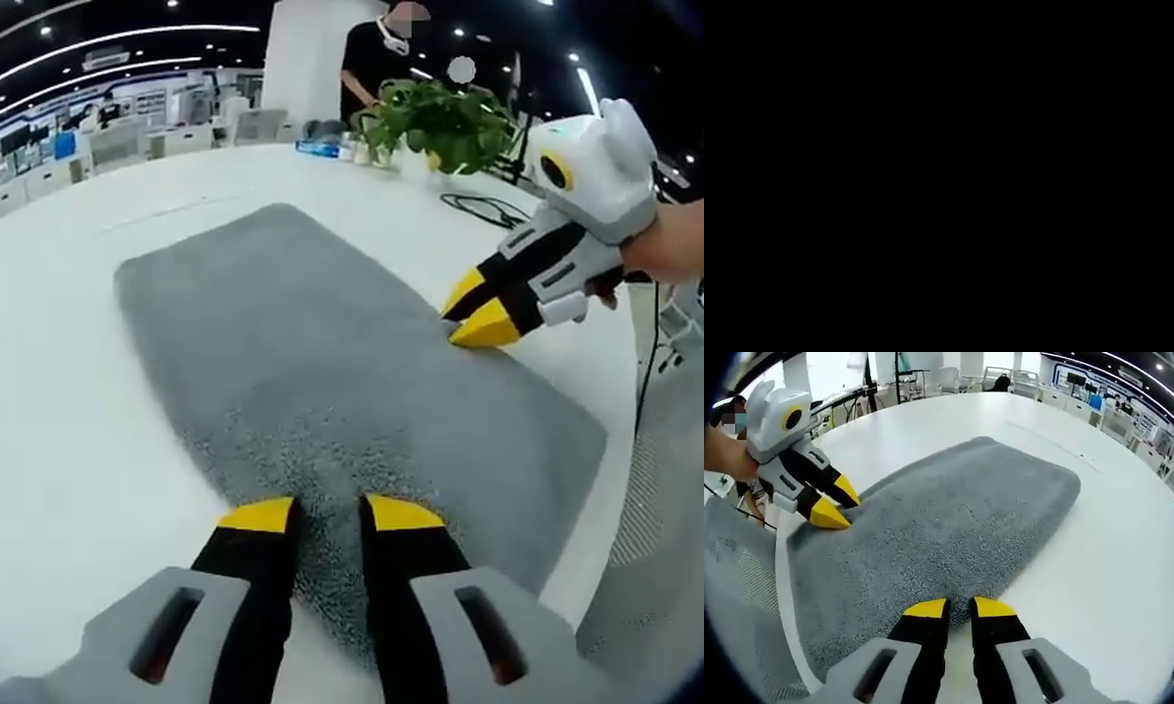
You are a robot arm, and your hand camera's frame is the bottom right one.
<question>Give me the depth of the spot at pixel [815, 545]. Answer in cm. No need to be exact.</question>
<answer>16 centimeters</answer>
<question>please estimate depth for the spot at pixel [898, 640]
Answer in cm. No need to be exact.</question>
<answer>7 centimeters</answer>
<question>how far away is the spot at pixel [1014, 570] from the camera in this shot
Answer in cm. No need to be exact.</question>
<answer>13 centimeters</answer>
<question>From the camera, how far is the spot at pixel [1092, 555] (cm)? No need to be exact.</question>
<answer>14 centimeters</answer>
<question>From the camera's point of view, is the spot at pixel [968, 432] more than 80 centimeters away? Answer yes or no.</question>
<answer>no</answer>
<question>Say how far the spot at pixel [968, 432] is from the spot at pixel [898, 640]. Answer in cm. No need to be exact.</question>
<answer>38 centimeters</answer>
